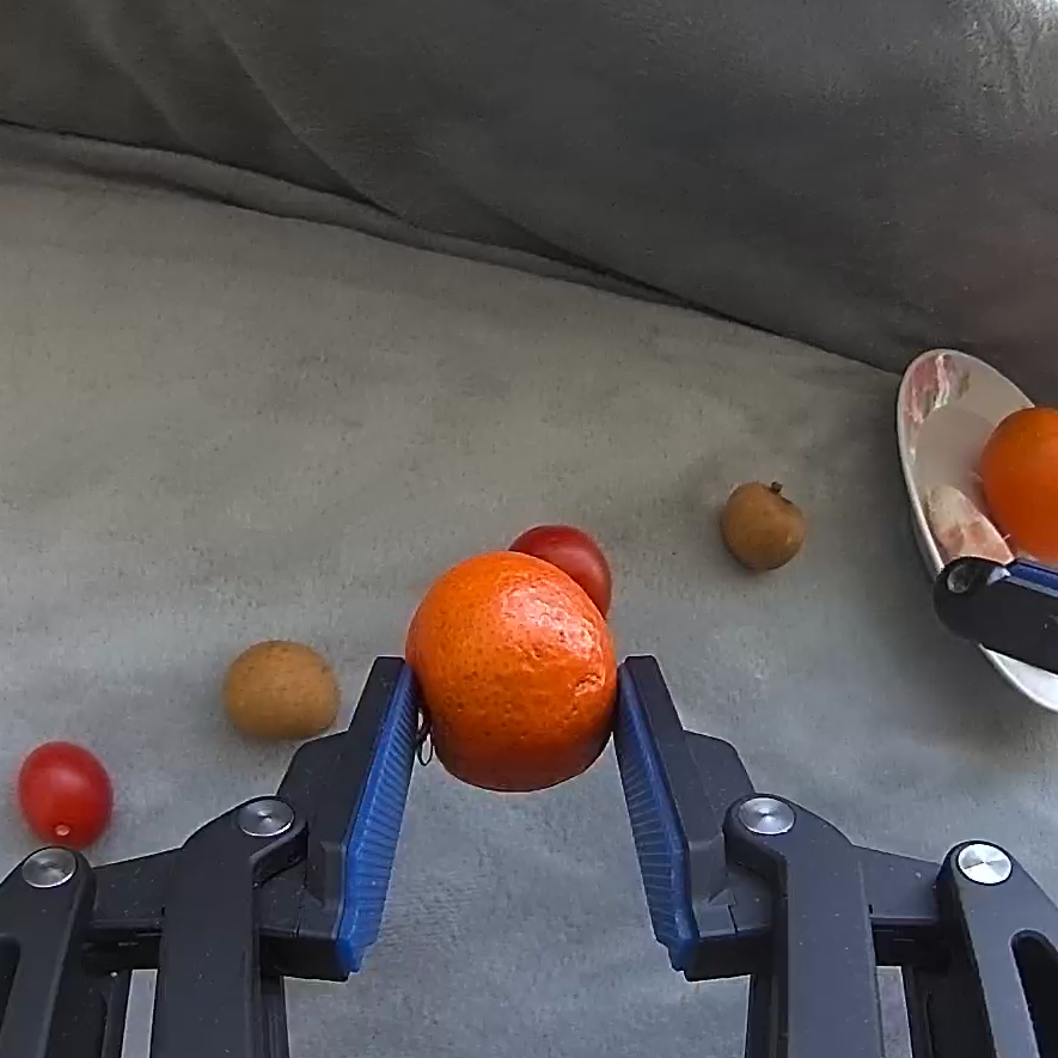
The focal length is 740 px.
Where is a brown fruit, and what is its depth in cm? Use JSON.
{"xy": [765, 527], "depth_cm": 23.0}
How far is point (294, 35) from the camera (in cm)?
18.4
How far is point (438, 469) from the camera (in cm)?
22.3
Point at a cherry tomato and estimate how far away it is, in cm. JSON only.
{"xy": [61, 781], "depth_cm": 13.2}
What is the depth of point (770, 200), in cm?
23.9
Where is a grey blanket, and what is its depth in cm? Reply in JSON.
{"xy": [758, 85], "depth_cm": 18.8}
